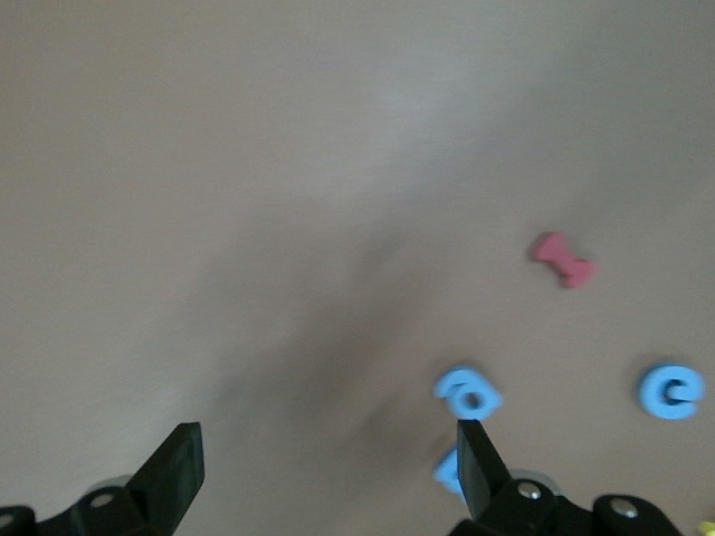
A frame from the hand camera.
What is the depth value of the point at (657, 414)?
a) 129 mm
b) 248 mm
b)

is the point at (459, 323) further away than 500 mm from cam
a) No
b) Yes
a)

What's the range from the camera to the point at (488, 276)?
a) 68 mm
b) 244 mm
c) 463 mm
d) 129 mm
b)

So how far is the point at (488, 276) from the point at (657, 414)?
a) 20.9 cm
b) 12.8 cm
b)

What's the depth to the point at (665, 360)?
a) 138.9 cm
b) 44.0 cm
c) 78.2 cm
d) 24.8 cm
d)

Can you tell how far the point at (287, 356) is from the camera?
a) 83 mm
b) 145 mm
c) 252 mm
c)

